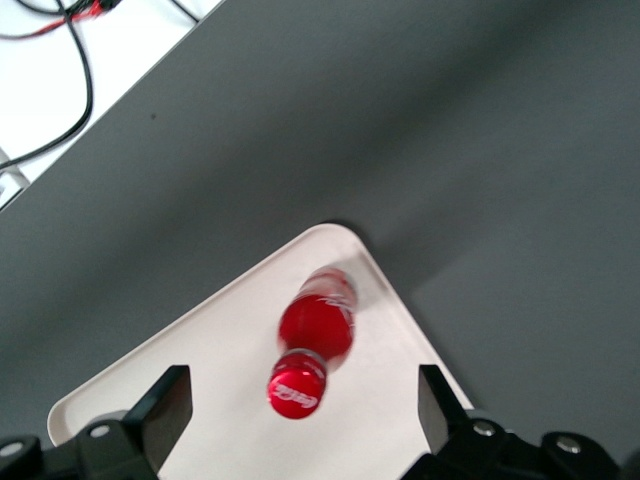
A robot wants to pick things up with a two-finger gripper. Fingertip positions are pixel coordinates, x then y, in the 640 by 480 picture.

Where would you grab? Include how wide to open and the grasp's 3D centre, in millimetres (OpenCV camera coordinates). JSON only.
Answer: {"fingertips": [[251, 331], [363, 387]], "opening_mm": 70, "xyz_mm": [-10, 67, 217]}

